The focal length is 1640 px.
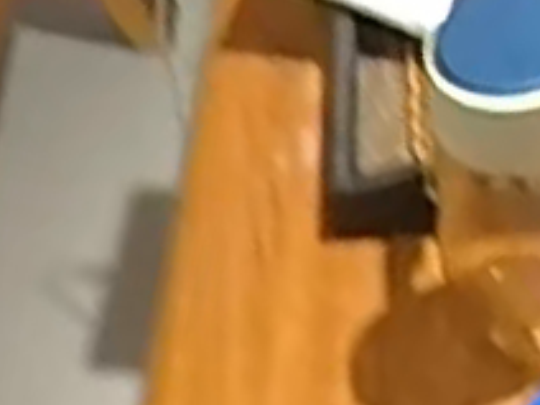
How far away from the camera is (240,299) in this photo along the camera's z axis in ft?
2.507

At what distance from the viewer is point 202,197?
803 mm

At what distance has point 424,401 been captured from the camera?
0.719 metres

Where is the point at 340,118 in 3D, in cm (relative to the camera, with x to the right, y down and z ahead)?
(3.4, -4.0, 78.7)

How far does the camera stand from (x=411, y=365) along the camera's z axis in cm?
73.0

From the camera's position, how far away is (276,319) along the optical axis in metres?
0.756

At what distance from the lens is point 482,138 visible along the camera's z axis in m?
0.588

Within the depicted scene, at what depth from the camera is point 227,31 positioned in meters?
0.874

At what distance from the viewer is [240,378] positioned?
29.12 inches

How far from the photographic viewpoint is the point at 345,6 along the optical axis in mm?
811
